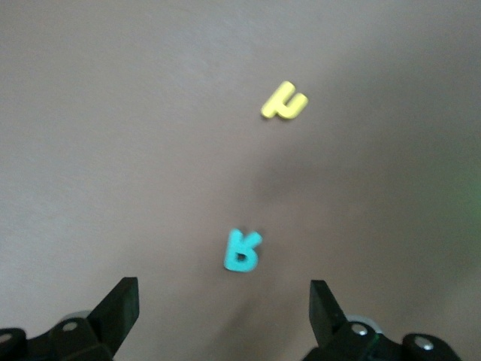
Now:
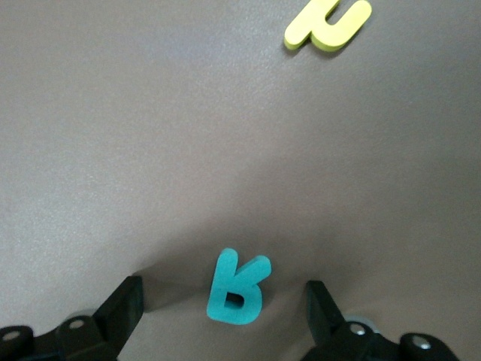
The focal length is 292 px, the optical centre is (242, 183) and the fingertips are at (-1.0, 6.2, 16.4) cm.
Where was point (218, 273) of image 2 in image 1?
[229, 242]
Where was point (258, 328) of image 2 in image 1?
[256, 274]
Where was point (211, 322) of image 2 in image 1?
[227, 271]
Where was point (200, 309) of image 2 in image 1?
[219, 263]
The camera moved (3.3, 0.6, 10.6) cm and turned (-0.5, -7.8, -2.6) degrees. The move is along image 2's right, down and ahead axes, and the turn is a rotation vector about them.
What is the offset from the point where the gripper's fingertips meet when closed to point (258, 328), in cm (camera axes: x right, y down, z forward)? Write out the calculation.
In image 1: (256, 274)
Lens distortion: small
Corrected for the turn = (256, 274) rotated by (0.5, 7.8, 2.6) degrees = (292, 274)
Shift in y = 274 - 328 = -54 px
Pixels from centre = 274 - 183 = 91 px
Depth = (focal length * move down - pixels from centre * move ahead) / shift = (292 * 0.6 - 91 * 10.6) / (-54) = (175.2 - 964.6) / (-54) = -789.4 / (-54) = 14.6 cm
Right of the camera = (x - centre x) * depth / focal length = (258 - 242) * 14.6 / 292 = 0.8 cm
Down from the camera = (y - centre y) * depth / focal length = (328 - 183) * 14.6 / 292 = 7.2 cm
From the fingertips = (right, down, depth) - fingertips = (0.8, 7.2, 14.6) - (-1.0, 6.2, 16.4) = (1.8, 1.0, -1.8) cm
Is that point where the fingertips would close? yes
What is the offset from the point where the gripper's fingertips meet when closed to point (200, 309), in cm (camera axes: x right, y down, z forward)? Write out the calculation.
In image 1: (219, 263)
Lens distortion: small
Corrected for the turn = (219, 263) rotated by (0.5, 7.8, 2.6) degrees = (255, 260)
Shift in x = 255 - 200 = 55 px
Pixels from centre = 255 - 242 = 13 px
Depth = (focal length * move right - pixels from centre * move ahead) / shift = (292 * 3.3 - 13 * 10.6) / 55 = (963.6 - 137.8) / 55 = 825.8 / 55 = 15.0 cm
Right of the camera = (x - centre x) * depth / focal length = (200 - 242) * 15.0 / 292 = -2.2 cm
Down from the camera = (y - centre y) * depth / focal length = (309 - 183) * 15.0 / 292 = 6.5 cm
From the fingertips = (right, down, depth) - fingertips = (-2.2, 6.5, 15.0) - (-1.0, 6.2, 16.4) = (-1.2, 0.3, -1.4) cm
Is that point where the fingertips would close? yes
